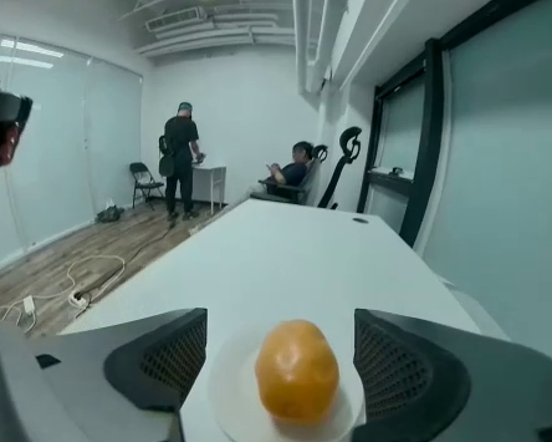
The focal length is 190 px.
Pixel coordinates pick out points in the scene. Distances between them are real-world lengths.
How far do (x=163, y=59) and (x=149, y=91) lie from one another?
0.656m

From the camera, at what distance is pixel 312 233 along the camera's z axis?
0.564 meters

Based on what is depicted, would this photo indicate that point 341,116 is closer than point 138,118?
Yes

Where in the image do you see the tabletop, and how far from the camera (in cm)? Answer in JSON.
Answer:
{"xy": [254, 257], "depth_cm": 40.9}

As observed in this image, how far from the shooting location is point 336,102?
215.2 cm

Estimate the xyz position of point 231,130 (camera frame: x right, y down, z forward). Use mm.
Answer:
(-722, -1477, 2839)

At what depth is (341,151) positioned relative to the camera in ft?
5.841

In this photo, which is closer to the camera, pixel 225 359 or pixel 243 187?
pixel 225 359

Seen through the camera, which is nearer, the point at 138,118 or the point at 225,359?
the point at 225,359

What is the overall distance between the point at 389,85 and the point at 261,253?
176.8 centimetres

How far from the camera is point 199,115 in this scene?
2.789 m

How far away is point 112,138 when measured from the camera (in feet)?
7.094

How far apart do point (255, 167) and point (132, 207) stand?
87.59 inches

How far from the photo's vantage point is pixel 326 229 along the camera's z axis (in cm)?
60.4

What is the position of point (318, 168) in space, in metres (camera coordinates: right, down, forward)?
(0.474, -0.579, 2.003)

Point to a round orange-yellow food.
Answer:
(296, 369)

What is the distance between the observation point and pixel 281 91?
8.436 ft

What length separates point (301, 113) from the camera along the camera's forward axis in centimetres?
265.7

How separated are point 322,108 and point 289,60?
1.135 metres
